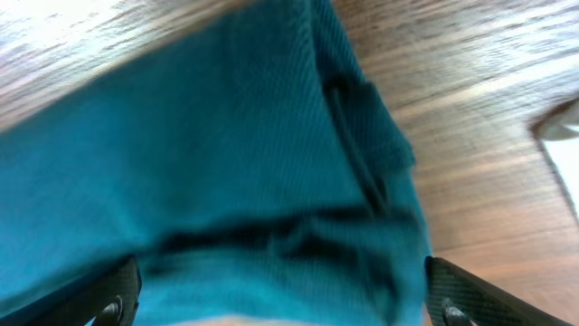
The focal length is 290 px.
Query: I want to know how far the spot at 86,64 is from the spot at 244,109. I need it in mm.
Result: 47 mm
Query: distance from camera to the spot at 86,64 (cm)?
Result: 8 cm
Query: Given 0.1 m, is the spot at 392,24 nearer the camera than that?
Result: yes
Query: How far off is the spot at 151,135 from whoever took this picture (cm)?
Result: 9 cm
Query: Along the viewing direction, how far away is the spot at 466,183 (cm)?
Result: 11 cm
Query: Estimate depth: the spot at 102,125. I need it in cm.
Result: 9 cm
